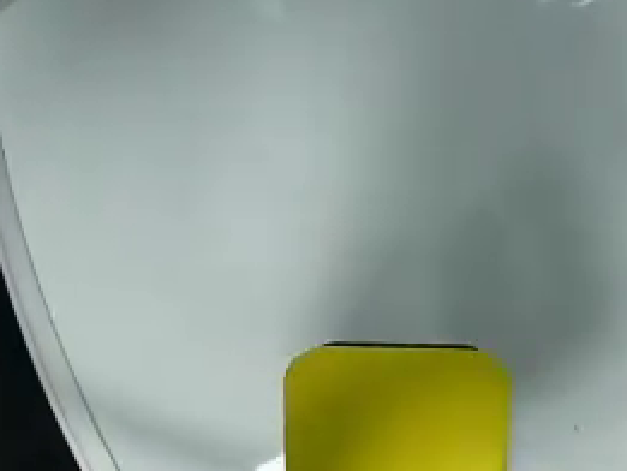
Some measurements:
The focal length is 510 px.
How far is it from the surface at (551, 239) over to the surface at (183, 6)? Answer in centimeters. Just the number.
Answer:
17.6
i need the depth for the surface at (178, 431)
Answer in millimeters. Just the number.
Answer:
171
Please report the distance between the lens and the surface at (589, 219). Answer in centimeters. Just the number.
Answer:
16.2
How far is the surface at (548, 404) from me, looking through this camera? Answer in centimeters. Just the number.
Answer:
15.4
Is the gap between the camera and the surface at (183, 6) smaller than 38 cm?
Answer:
Yes.
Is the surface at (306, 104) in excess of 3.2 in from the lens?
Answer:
Yes.
